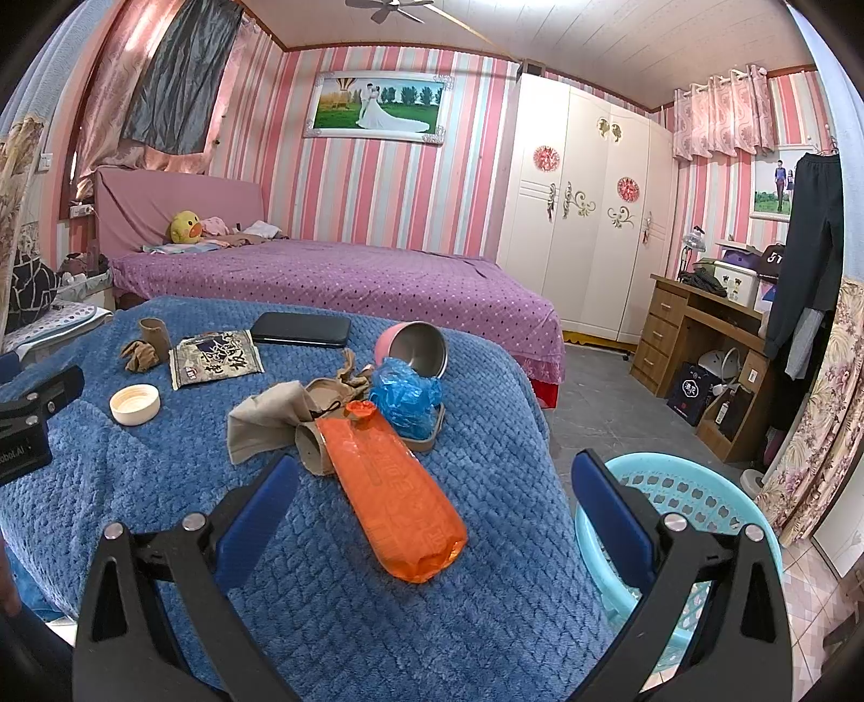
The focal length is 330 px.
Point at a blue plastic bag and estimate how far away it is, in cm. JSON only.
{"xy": [406, 397], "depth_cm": 27.4}
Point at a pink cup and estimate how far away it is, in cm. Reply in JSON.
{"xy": [413, 351], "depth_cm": 42.4}
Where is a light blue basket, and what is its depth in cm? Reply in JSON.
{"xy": [691, 486], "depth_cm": 28.2}
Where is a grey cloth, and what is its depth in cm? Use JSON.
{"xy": [270, 418], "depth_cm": 21.1}
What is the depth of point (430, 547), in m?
0.178
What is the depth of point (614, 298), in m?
2.455
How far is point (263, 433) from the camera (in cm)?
22.8
